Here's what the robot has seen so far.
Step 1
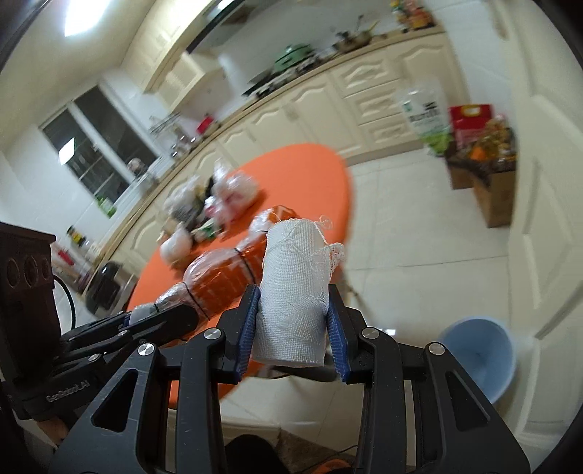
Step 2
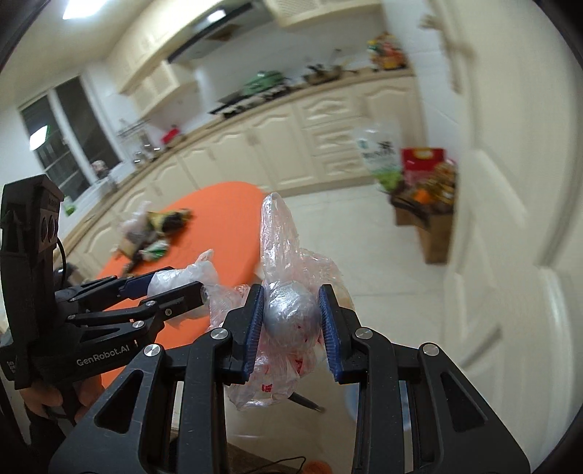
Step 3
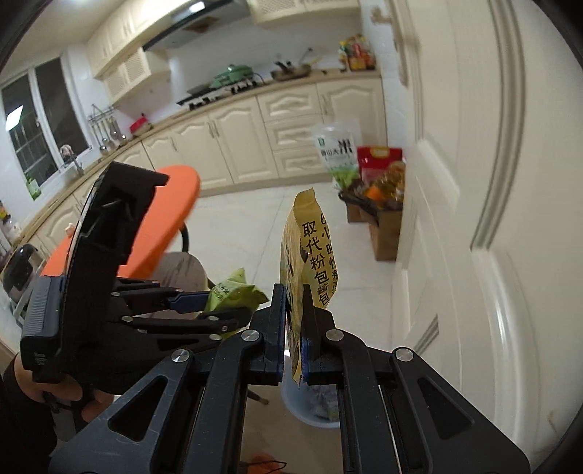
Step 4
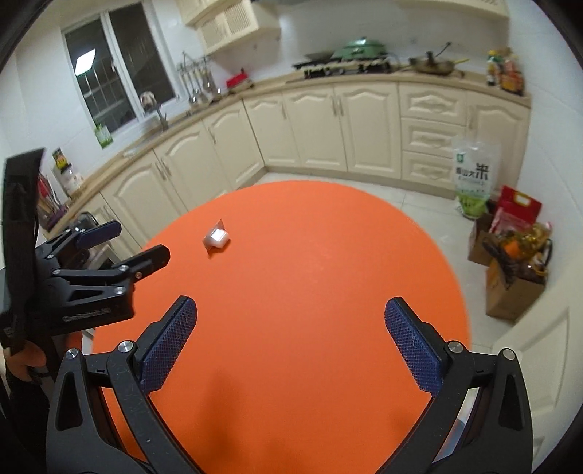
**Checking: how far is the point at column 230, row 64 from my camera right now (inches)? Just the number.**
73.0

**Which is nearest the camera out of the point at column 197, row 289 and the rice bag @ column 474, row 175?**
point at column 197, row 289

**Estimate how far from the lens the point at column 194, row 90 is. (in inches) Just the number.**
66.1

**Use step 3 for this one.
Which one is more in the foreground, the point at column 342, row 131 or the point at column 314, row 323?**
point at column 314, row 323

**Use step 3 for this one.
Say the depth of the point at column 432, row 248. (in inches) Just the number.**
13.2

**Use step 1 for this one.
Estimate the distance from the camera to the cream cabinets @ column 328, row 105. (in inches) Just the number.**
52.7

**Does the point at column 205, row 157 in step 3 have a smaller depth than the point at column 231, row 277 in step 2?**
no

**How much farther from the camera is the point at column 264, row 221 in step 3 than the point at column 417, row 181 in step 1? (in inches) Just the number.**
11.6

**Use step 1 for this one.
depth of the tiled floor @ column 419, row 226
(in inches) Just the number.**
38.0

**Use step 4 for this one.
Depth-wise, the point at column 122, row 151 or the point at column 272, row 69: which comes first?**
point at column 122, row 151

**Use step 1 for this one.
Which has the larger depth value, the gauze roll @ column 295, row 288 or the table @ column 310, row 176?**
table

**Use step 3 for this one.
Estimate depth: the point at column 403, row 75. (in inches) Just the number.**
13.8

